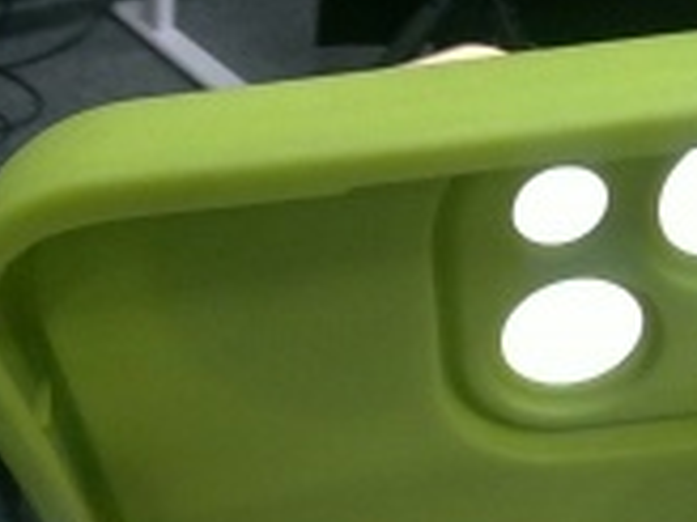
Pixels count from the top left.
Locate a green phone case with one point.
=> column 469, row 473
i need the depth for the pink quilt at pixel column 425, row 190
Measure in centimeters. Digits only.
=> no pink quilt visible
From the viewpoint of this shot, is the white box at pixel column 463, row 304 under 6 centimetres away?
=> not in frame
